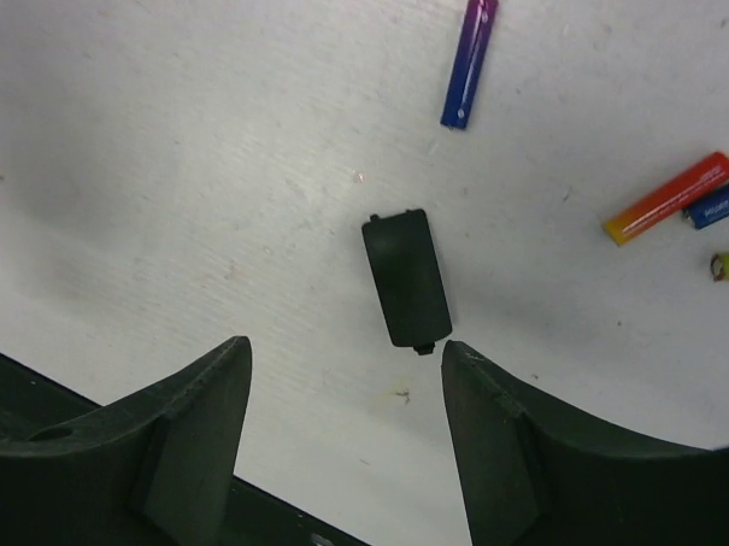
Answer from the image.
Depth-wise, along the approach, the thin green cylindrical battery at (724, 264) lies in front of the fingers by 1.3 in.
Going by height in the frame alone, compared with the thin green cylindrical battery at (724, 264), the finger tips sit lower.
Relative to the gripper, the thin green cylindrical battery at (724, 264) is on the right.
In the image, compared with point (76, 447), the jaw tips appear higher.
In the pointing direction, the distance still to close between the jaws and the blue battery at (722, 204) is 1.7 in.
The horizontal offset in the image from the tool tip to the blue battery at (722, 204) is 5.1 in right.
